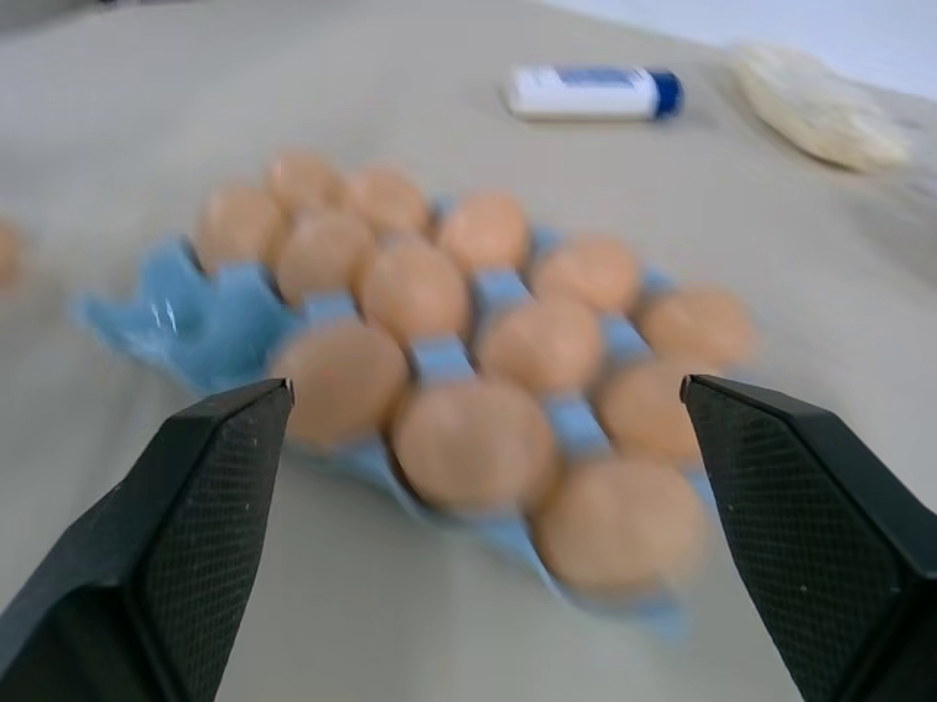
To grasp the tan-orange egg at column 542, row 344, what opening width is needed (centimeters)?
Around 4.6cm, I'd say.
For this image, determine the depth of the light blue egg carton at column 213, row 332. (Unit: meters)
I'd estimate 0.235m.
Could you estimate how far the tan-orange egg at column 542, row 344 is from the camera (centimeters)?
The tan-orange egg at column 542, row 344 sits about 20.9cm away.
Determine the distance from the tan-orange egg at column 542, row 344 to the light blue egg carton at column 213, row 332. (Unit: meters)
Somewhere around 0.133m.
